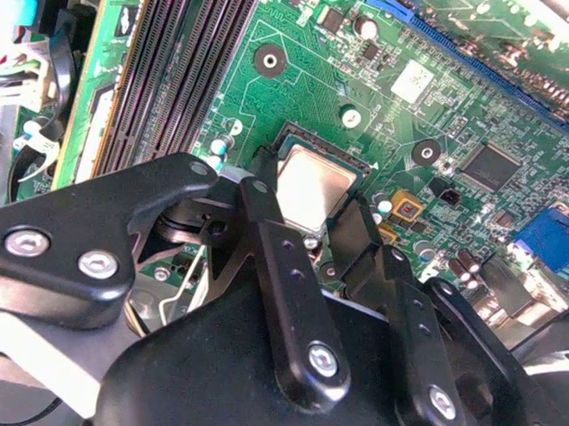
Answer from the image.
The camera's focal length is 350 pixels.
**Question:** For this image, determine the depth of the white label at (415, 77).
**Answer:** From the viewpoint of this photo, the white label at (415, 77) is 5.3 in away.

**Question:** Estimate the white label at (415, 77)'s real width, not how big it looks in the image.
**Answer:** The estimated width of the white label at (415, 77) is 0.4 in.

